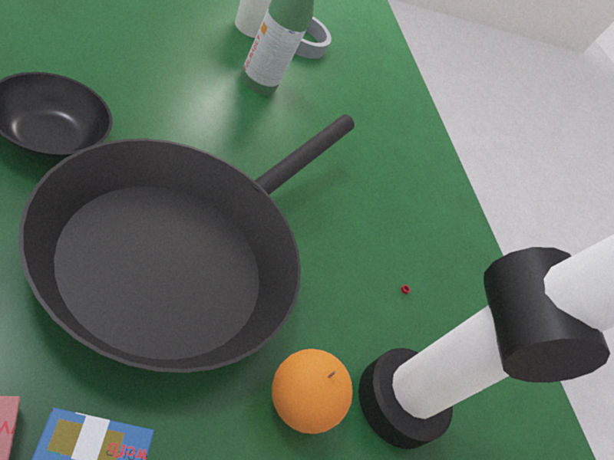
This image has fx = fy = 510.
Q1. quick check: the bowl at (51, 114) or point (496, 359) closer to cam?
A1. point (496, 359)

Q2. Compute the norm of the vector from the pan at (165, 251) to the bowl at (51, 114). (Unit: meters) Just the number.
A2. 0.189

Q3. For point (166, 63) and the pan at (165, 251), whose distance to the camera is larger?
A3. point (166, 63)

Q4. Judging from the image, how far is point (166, 63) from point (496, 359), in meters? Just the number.
A4. 0.522

Q5. what's the real distance point (336, 78) to point (264, 162)
(Unit: meters) Just the number.
A5. 0.264

Q6. Give the depth of point (336, 78) relative to the camera. (Unit: meters) Just the number.
A6. 0.809

